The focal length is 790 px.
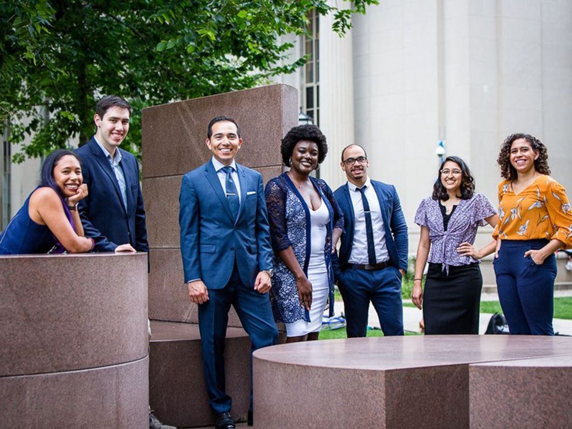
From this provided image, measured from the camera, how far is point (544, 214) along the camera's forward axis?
6258 mm

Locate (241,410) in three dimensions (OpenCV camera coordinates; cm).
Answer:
(-36, 161, 652)

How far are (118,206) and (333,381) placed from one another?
257 cm

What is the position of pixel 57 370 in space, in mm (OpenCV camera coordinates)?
(-1296, 884, 4496)

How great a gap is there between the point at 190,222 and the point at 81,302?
1353 millimetres

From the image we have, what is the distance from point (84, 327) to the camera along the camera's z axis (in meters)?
4.58

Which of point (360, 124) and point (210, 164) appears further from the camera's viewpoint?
point (360, 124)

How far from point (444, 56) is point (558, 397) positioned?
22099 millimetres

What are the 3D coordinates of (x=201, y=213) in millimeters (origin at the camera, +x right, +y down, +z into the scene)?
(-614, -6, 5797)

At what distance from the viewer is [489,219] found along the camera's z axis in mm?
6898

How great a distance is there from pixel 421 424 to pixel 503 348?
99 centimetres

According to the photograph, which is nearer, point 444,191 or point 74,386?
point 74,386

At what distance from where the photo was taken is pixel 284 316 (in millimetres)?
6070

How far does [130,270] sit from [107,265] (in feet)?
0.65

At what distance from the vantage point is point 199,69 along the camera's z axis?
12719 mm

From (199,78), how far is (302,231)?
729 centimetres

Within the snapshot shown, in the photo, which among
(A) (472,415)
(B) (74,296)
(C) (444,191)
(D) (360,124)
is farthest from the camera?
(D) (360,124)

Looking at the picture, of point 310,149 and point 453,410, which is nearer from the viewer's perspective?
point 453,410

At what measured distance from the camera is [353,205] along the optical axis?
6578 millimetres

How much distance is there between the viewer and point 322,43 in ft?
90.7

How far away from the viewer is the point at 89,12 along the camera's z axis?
11.9 meters

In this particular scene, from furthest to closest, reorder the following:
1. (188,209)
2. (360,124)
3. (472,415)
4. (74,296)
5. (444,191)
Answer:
(360,124) > (444,191) > (188,209) > (74,296) > (472,415)

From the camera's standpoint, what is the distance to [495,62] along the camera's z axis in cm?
2417
